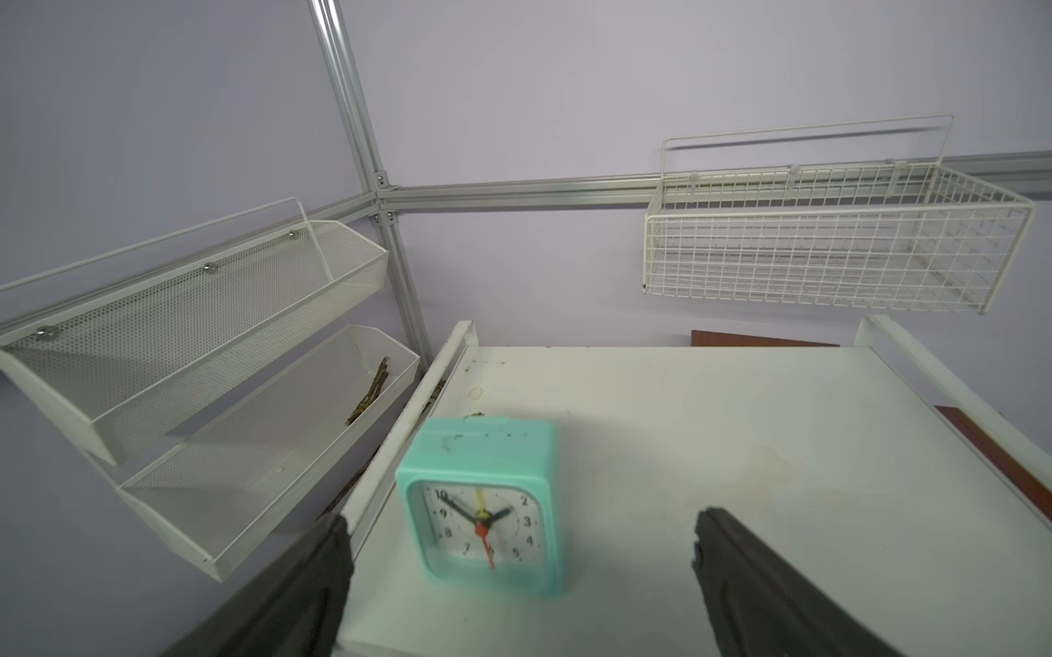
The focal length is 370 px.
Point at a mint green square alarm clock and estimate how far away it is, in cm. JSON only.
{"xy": [476, 475], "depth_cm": 13.2}
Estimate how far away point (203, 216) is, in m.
0.449
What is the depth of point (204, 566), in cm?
37.2
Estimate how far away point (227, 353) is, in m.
0.344
